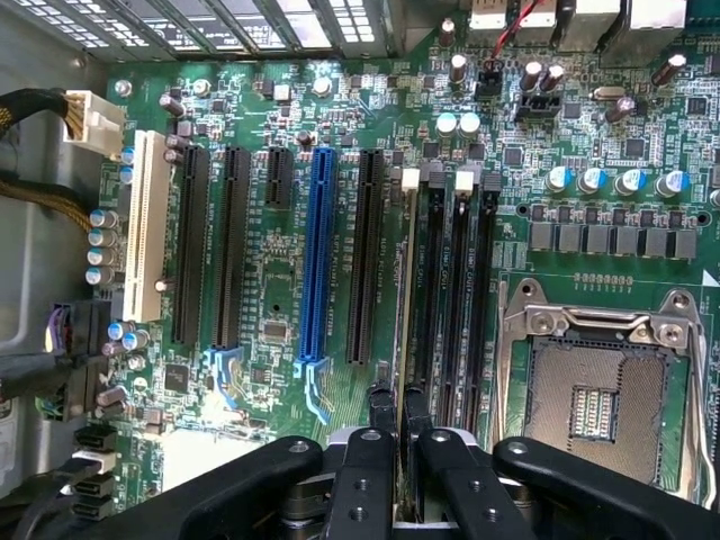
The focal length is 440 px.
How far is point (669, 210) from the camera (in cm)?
17.0
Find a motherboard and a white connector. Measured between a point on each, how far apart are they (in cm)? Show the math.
Motherboard: pixel (458, 224), depth ≈ 18.1 cm
White connector: pixel (104, 118), depth ≈ 19.8 cm
Difference across the image ≈ 16.4 cm
Depth difference = 19.8 − 18.1 = 1.7 cm
Total distance = √(difference across the image² + depth difference²) = √(16.4² + 1.7²) = 16.5 cm
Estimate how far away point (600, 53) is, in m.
0.174
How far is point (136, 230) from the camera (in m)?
0.196
